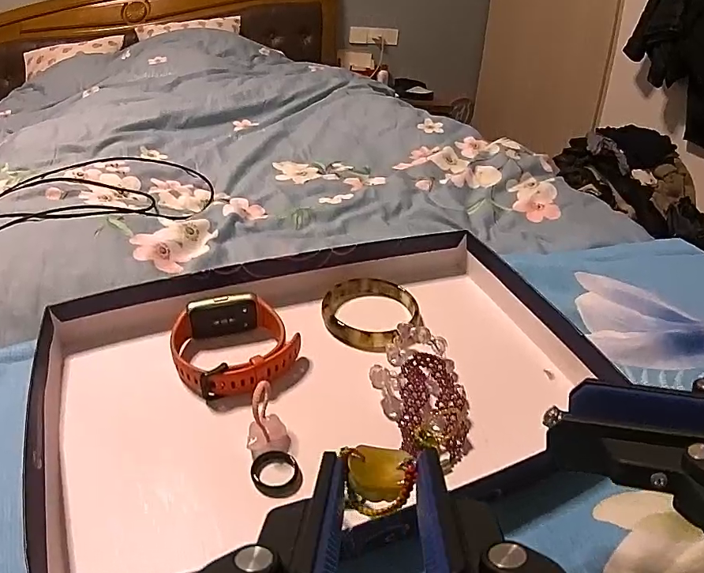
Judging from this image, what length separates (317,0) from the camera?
197.6cm

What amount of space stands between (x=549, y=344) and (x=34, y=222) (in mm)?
562

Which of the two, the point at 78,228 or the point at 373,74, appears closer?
the point at 78,228

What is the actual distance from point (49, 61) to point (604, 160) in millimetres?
2181

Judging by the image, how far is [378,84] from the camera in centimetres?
145.1

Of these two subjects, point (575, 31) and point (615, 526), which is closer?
point (615, 526)

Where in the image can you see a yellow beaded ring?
(379, 477)

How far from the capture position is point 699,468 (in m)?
0.09

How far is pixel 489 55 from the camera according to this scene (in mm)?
2400

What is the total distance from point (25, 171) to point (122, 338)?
0.58 meters

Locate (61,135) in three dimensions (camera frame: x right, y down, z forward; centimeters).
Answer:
(-57.8, -31.5, 81.4)

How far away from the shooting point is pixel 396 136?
101.3 centimetres

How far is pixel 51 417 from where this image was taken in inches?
8.40

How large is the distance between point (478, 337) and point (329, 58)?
215.5 cm

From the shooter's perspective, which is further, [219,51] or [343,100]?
[219,51]

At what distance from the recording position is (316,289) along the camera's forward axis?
1.062ft

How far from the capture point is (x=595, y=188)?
1.58m

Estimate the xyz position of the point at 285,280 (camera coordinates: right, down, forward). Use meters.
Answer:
(-0.043, -0.004, 0.315)
